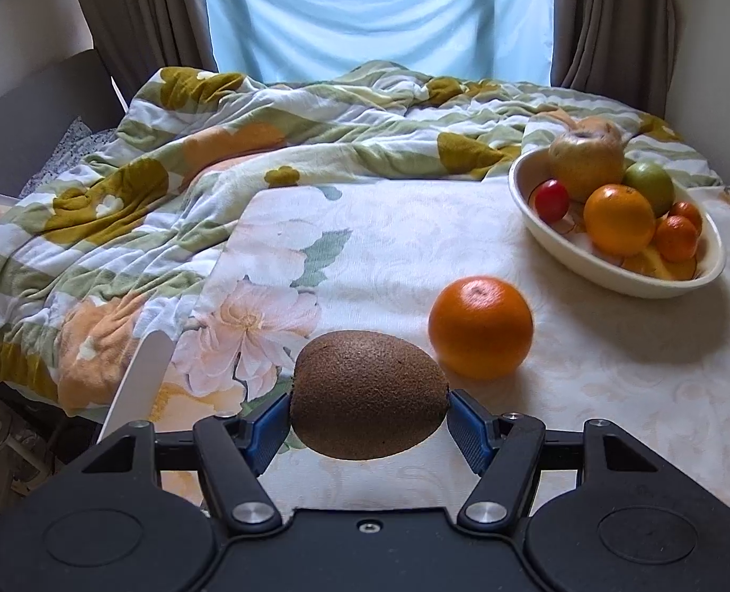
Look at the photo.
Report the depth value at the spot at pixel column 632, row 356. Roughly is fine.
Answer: 20 cm
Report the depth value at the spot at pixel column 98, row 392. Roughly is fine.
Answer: 48 cm
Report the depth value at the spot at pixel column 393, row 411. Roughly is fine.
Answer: 12 cm
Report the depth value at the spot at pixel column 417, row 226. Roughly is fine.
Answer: 30 cm
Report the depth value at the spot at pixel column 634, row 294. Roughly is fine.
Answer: 22 cm
